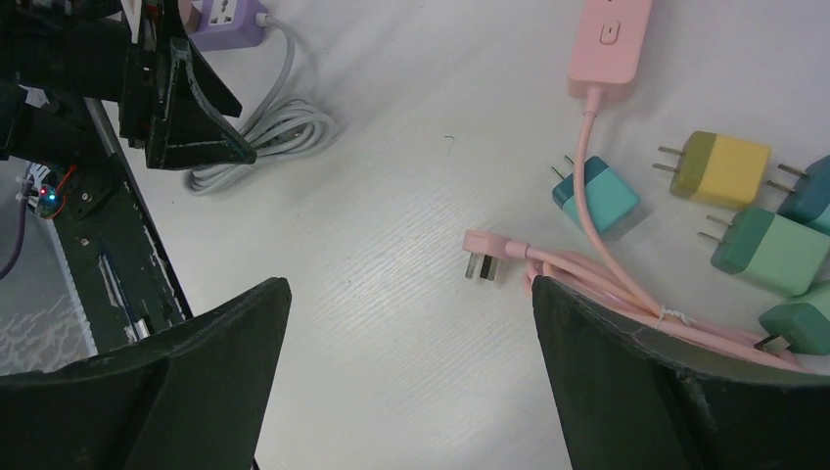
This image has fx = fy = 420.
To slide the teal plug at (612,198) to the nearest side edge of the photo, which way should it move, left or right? right
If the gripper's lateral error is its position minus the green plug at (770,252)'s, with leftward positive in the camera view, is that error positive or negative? positive
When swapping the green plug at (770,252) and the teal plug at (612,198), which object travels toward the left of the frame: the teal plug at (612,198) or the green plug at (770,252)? the green plug
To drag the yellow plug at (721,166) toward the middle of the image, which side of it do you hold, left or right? left
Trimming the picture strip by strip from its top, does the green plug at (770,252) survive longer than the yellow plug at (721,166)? yes
